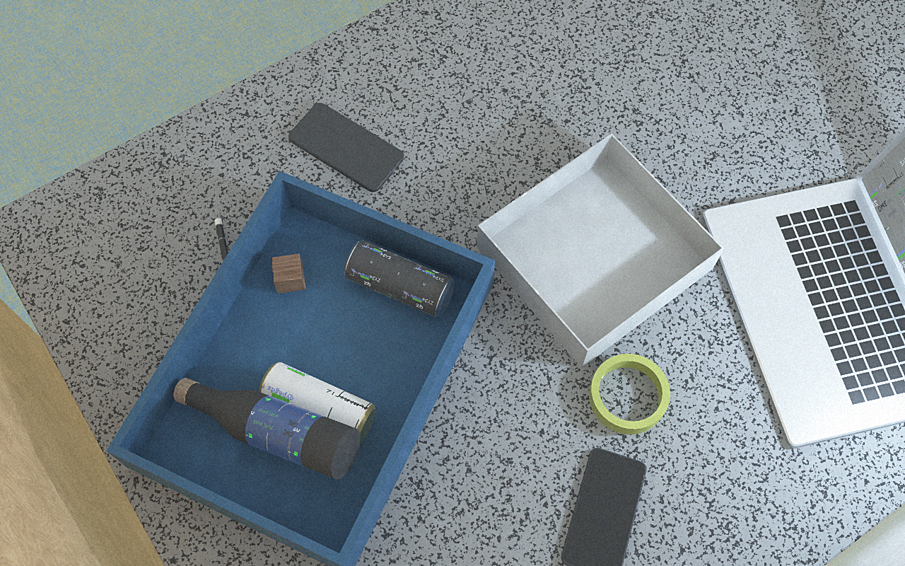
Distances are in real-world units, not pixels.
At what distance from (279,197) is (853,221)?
747 millimetres

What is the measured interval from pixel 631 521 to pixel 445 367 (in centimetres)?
27.9

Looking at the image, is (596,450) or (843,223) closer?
(596,450)

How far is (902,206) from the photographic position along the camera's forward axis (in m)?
1.261

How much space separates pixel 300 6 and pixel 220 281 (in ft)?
5.046

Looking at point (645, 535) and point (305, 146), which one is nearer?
point (645, 535)

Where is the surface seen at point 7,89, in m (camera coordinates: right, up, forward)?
(-1.097, 0.476, 2.466)

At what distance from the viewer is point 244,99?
4.611 feet

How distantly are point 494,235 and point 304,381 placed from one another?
320 mm

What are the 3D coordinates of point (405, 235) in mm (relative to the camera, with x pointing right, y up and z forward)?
(-59, 59, 1248)

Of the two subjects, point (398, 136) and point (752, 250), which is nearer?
point (752, 250)

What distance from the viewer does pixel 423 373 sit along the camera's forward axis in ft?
4.057

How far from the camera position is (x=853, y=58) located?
1434mm

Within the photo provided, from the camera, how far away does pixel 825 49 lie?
4.725 ft

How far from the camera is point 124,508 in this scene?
4.846 feet

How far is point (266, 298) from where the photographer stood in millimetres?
1277

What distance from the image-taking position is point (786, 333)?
1248 millimetres
